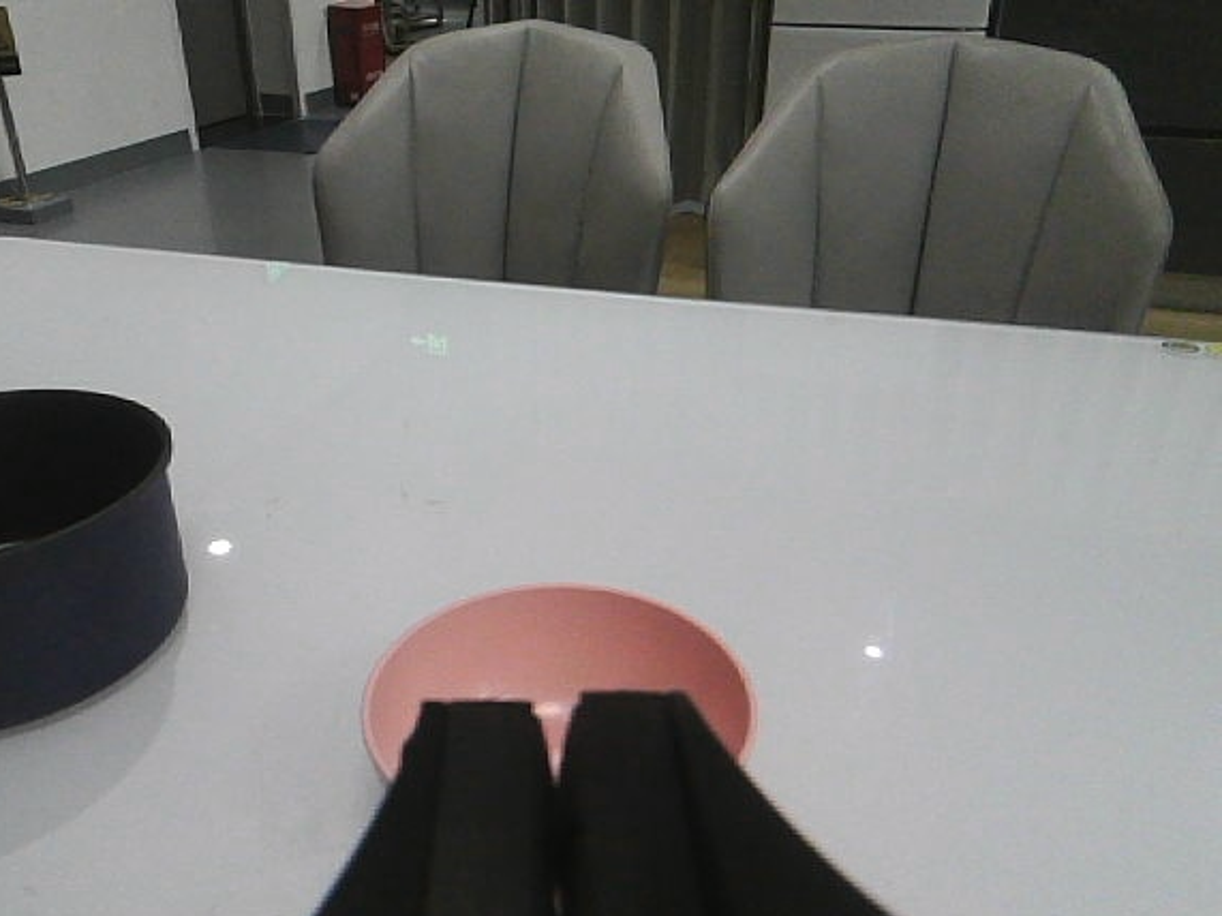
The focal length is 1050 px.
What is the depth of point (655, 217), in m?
1.252
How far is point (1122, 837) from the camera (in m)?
0.382
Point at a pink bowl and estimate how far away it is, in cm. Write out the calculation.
Location: (559, 645)
Edges: (367, 686), (743, 668)
Size in the image = √((743 − 367)² + (686 − 668)²) = 376 px
Real size ≈ 13.9 cm
Distance from the camera = focal length × real size ÷ size in the image = 1050 × 13.9 ÷ 376 = 38.8 cm
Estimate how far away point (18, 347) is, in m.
0.824
